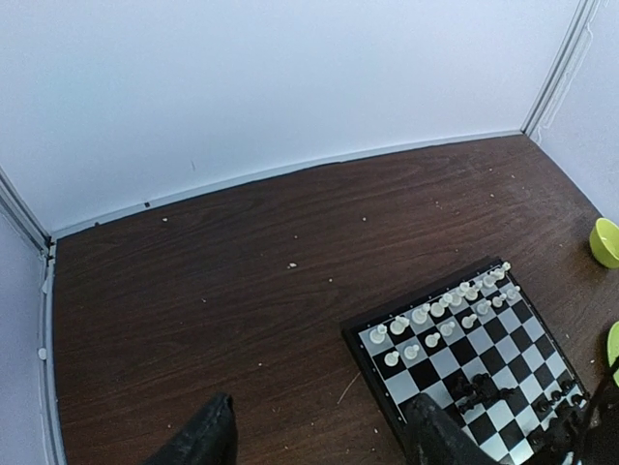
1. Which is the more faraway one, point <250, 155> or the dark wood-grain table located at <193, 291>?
point <250, 155>
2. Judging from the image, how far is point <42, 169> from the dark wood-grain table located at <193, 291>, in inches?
12.1
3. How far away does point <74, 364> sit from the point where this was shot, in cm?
31.9
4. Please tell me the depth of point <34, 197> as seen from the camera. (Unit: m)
0.380
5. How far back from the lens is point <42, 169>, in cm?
35.8
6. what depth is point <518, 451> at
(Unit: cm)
28.5
